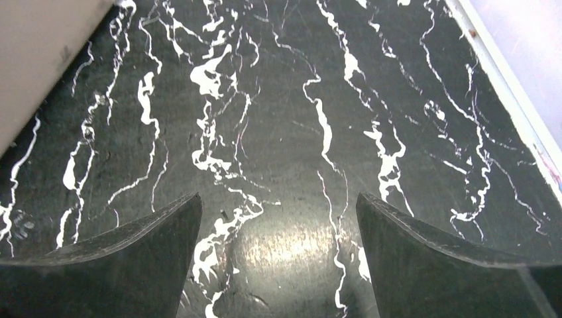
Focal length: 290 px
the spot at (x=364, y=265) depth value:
18.5 cm
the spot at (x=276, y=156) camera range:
21.7 cm
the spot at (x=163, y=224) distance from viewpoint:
10.1 cm
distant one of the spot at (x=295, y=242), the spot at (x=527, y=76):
the spot at (x=527, y=76)
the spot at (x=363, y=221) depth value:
13.7 cm
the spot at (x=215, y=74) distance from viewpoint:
25.0 cm
